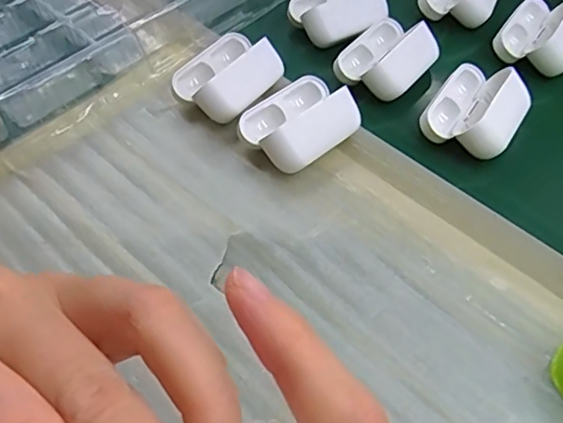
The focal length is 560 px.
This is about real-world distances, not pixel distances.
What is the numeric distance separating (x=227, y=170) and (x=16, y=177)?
0.13 meters

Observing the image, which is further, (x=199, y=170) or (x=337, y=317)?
(x=199, y=170)

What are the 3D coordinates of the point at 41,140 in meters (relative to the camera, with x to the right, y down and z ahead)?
(-0.149, -0.044, 0.345)

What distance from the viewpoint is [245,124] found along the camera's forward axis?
33.2 centimetres

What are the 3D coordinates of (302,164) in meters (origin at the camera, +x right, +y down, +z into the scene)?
(0.012, -0.027, 0.318)

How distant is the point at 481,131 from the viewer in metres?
0.33

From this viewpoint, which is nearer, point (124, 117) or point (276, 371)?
point (276, 371)

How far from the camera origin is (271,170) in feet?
1.09

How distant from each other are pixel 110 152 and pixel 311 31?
0.17 m

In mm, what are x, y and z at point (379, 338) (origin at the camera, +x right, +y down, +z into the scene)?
(48, 62, 271)

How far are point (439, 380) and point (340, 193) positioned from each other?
115 millimetres

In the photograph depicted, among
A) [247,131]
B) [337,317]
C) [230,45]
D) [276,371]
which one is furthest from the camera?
[230,45]

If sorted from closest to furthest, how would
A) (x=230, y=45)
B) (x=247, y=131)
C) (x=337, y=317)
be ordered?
(x=337, y=317), (x=247, y=131), (x=230, y=45)

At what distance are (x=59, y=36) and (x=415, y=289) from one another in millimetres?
293

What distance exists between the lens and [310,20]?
391 mm

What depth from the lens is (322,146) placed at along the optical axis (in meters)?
0.32

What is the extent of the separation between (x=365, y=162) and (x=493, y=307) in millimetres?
113

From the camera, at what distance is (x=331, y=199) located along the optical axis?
31.6 cm

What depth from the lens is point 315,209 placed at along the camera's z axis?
1.019ft

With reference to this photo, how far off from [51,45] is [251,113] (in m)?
0.16

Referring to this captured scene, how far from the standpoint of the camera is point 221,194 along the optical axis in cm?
32.2

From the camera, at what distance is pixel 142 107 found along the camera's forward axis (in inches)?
14.36

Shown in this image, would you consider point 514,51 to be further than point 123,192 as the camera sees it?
Yes
